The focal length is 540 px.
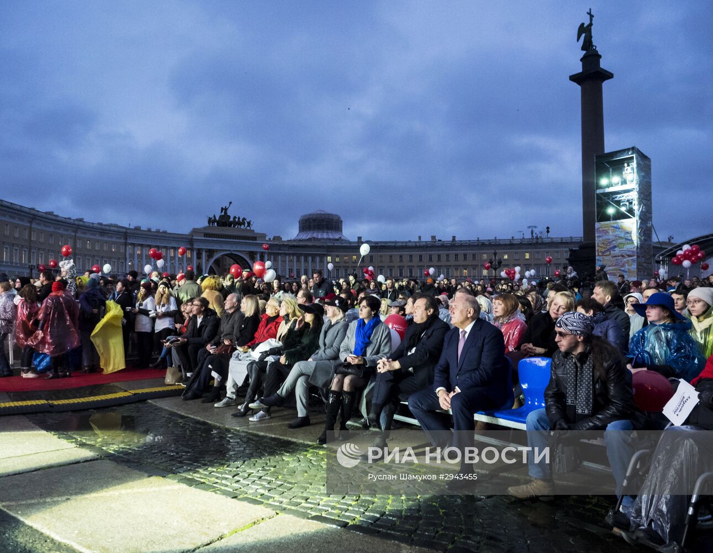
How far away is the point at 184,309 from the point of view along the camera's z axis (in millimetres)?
10273

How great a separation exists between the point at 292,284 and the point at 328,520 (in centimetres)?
1476

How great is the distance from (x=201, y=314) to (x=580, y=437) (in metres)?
6.91

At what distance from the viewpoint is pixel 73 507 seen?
3967 millimetres

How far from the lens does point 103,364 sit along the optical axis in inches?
417

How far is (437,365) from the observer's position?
18.2 feet

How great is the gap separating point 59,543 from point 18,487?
1.37 metres

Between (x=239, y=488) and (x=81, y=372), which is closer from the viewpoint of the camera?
(x=239, y=488)

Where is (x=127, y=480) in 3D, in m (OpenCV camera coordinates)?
(-1.95, 1.74, 4.58)

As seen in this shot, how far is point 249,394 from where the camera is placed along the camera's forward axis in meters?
7.27

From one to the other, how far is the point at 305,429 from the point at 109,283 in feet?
33.1

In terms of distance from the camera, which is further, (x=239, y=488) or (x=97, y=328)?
(x=97, y=328)

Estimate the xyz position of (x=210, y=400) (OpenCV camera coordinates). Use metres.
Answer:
(-2.20, 1.86, 8.09)

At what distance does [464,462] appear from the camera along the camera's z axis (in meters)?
4.77

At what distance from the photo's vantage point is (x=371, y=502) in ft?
13.5

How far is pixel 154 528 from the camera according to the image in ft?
11.9

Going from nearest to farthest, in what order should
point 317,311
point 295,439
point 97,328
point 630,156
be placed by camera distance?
point 295,439, point 317,311, point 97,328, point 630,156

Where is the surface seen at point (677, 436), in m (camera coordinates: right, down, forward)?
(2.03, 1.01, 3.40)

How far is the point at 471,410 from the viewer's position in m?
4.95

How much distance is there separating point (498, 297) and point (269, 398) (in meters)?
3.29

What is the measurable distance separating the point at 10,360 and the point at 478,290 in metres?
14.6

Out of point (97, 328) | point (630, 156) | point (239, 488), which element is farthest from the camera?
point (630, 156)

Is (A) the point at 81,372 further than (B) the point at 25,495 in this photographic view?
Yes
